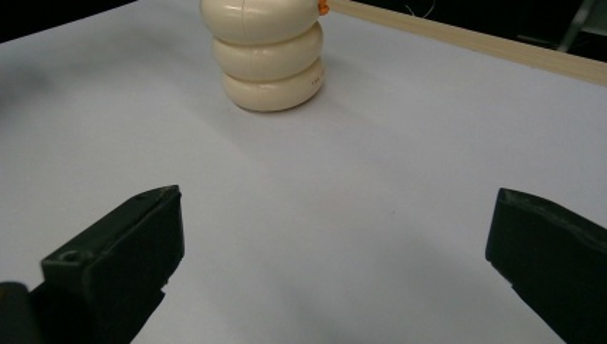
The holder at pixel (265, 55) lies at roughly 25.2 cm from the camera.
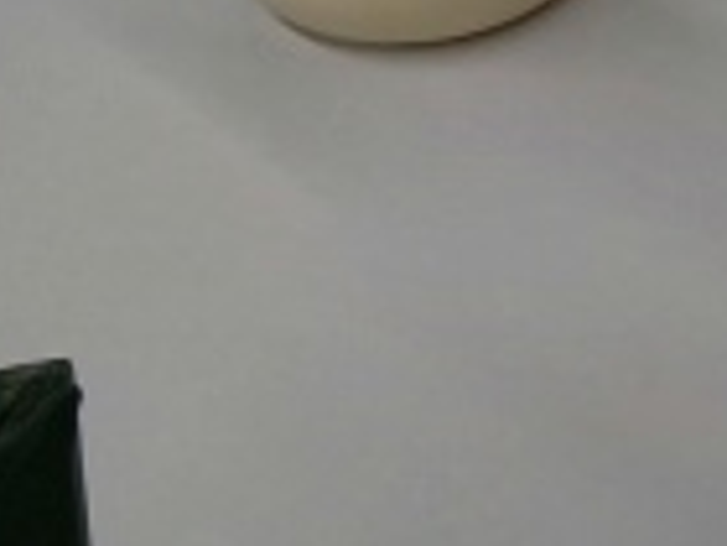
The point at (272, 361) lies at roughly 22.9 cm from the camera.
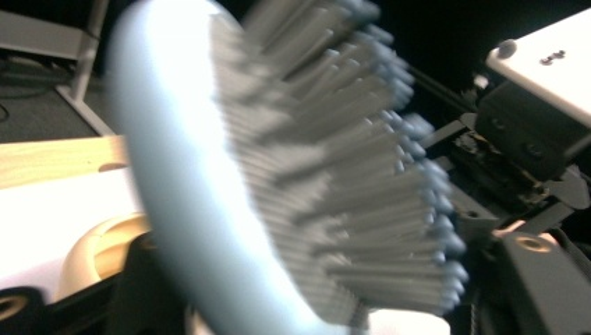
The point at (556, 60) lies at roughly 12.5 cm from the camera.
